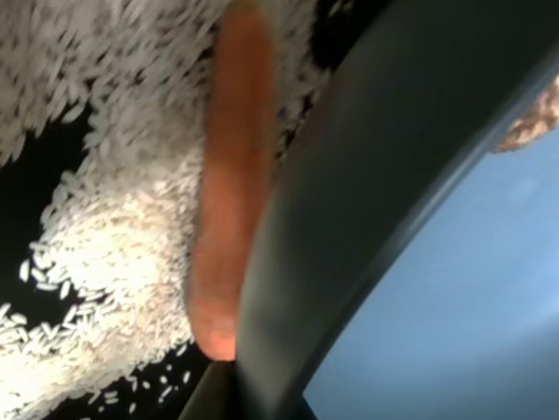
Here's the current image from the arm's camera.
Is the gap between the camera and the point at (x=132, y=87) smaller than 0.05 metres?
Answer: no
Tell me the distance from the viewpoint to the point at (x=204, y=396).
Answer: around 7.5 centimetres
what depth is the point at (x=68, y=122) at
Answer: around 11.0 centimetres
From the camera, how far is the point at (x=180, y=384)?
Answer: around 23.0 centimetres
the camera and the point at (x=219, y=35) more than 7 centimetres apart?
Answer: yes
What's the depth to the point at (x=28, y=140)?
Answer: around 10.5 centimetres
